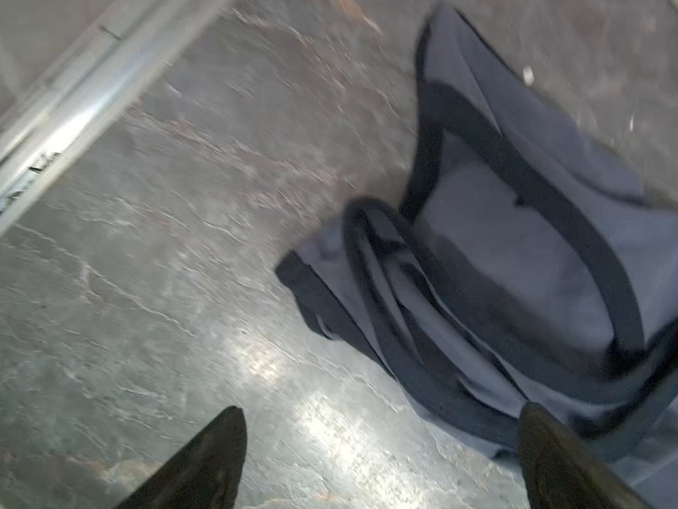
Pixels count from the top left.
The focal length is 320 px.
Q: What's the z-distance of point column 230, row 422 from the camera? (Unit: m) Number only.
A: 0.087
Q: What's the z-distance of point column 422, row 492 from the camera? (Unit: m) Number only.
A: 0.190
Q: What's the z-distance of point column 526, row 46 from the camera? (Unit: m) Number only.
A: 0.177
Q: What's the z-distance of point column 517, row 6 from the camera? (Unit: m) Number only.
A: 0.177
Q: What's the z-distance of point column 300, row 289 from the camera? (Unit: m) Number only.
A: 0.174
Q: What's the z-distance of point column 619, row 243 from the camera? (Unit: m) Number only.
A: 0.174
